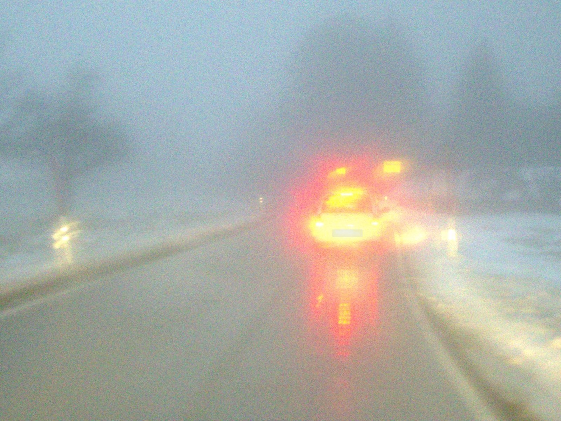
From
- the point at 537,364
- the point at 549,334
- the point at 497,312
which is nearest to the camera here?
the point at 537,364

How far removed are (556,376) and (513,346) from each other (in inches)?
74.4

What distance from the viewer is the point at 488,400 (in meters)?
8.95

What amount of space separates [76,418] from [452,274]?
39.6 ft

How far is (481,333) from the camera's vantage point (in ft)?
43.3

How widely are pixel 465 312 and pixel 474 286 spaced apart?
4.53ft

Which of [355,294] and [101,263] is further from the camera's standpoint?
[355,294]

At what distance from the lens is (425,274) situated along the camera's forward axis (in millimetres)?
21029

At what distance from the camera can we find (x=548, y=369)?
10661mm

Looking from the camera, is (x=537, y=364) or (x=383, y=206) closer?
(x=537, y=364)

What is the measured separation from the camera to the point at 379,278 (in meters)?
26.4

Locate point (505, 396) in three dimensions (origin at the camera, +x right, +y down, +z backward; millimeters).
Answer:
(1723, 1419, -9252)

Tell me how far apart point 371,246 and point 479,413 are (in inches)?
705

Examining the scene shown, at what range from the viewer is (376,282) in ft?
87.1

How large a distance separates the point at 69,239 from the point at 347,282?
301 inches

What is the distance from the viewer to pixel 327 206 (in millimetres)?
26675

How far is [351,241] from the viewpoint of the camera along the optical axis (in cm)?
2651

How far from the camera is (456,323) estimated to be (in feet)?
46.1

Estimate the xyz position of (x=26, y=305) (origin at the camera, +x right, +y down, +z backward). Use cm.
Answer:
(-322, 119, -1522)

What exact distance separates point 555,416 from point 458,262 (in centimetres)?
1153

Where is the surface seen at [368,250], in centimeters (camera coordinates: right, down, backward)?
(192, 87, -2640)

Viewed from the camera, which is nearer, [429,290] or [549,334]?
[549,334]

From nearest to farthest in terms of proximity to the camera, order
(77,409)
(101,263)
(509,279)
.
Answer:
(77,409), (509,279), (101,263)
